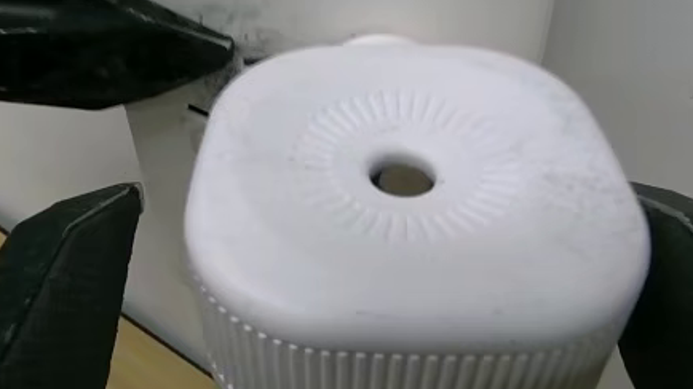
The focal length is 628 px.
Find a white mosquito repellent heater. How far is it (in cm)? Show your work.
Location: (410, 233)
Opposite edges: (190, 277), (645, 277)
Apparent span = 645 − 190 = 455 px
Physical span ≈ 5.1 cm
Distance = focal length × physical span / apparent span = 628 × 5.1 / 455 = 7.0 cm
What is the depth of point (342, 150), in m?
0.08
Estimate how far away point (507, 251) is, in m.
0.07
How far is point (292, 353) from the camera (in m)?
0.07
